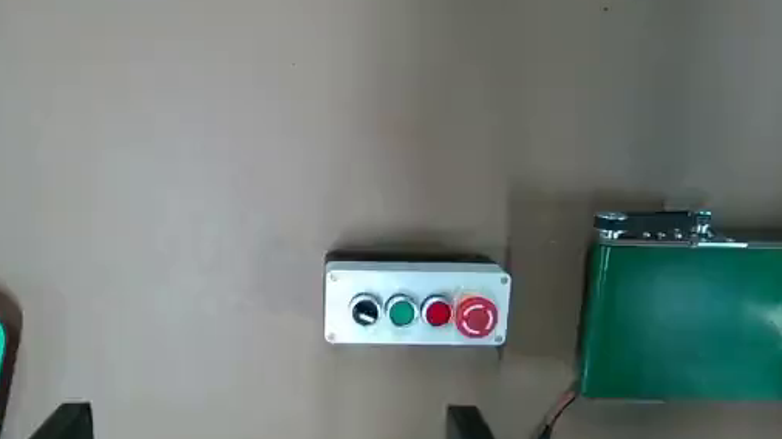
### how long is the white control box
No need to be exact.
I'd say 17cm.

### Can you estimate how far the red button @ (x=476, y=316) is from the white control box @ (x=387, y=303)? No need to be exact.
Estimated: 8cm.

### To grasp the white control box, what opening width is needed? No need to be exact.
Around 7cm across.

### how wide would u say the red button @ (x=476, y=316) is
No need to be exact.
My estimate is 4cm.

